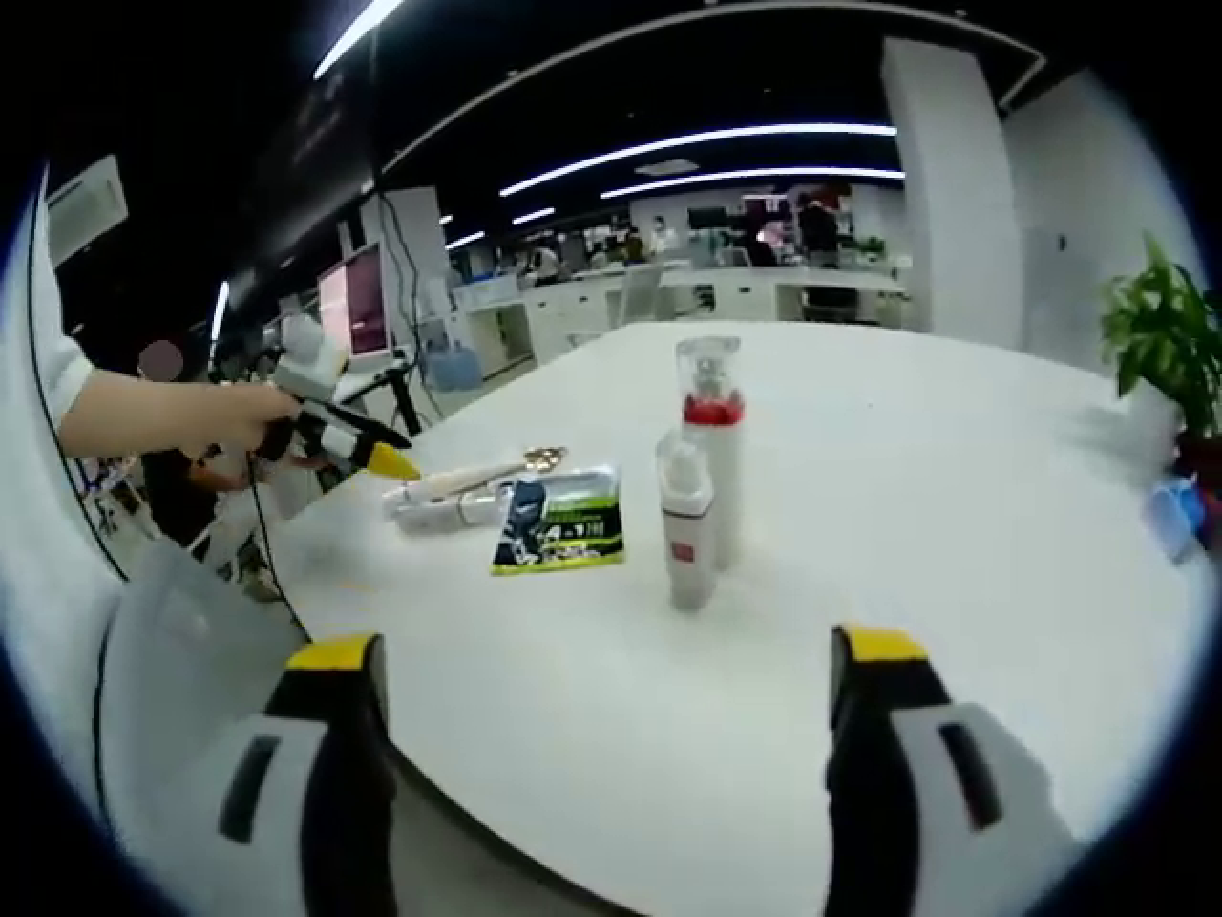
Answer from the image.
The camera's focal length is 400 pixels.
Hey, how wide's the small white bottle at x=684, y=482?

2.9 cm.

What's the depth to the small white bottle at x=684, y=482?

22.2 cm.

